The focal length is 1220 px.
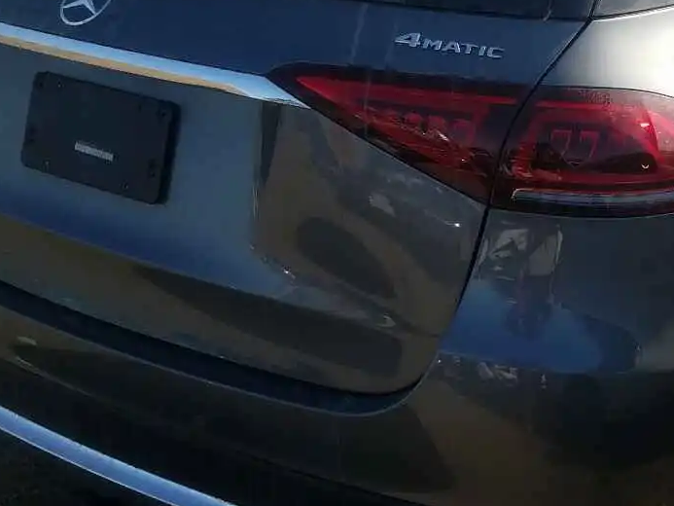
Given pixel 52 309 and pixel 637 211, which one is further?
pixel 52 309

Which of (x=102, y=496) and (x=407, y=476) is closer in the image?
(x=407, y=476)

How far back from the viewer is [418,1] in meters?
1.87

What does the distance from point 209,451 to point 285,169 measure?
0.50 m

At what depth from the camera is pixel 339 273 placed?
1905mm

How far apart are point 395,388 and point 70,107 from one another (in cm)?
74

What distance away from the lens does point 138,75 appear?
201 cm

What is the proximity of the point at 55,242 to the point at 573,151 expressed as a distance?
939mm

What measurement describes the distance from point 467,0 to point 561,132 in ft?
0.86

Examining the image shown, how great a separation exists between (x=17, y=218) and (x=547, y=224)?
0.99 metres

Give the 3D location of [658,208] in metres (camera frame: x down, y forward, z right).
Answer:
(-0.07, 1.79, 0.48)

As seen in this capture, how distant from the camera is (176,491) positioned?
2116 millimetres

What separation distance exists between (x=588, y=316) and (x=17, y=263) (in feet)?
3.50

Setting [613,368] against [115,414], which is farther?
[115,414]

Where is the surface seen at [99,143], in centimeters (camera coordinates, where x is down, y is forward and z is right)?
(-18, 210, -39)

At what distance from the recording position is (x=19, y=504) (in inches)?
125

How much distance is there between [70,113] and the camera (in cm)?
213

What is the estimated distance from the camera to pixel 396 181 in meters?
1.84

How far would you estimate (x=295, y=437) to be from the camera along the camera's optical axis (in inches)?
77.6

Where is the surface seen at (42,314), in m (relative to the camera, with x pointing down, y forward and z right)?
(0.11, 2.25, -0.51)

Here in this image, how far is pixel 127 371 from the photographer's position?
2.13 m
